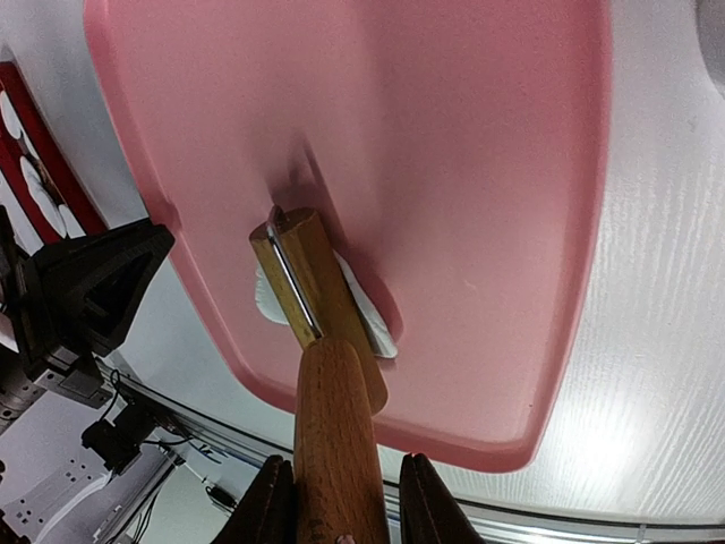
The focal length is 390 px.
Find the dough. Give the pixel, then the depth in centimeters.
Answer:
(368, 315), 16.7 centimeters

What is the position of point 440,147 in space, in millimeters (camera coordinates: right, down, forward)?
(28, -40, 120)

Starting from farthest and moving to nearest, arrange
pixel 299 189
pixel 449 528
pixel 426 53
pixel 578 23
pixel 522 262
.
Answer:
pixel 299 189
pixel 522 262
pixel 426 53
pixel 578 23
pixel 449 528

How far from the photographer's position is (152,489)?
2.377 ft

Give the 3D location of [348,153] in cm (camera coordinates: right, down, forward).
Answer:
(-0.2, -4.3, 13.8)

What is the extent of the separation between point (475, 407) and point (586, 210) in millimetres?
127

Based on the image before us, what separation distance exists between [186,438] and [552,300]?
604mm

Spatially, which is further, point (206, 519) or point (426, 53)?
point (206, 519)

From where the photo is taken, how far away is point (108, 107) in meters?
0.169

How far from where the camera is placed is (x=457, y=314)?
16.0cm

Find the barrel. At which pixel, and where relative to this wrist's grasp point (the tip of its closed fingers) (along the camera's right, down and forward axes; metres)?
(312, 288), offset (-0.018, -0.045, 0.055)

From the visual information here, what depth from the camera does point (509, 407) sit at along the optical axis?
18.3cm

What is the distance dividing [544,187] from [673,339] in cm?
8.5

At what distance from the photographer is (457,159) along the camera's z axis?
12.0cm

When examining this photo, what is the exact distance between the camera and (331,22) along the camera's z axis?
0.355 ft

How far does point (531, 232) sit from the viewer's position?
123 millimetres

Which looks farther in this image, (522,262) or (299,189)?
(299,189)

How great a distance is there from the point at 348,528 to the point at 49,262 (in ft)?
0.662

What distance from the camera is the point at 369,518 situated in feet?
0.248
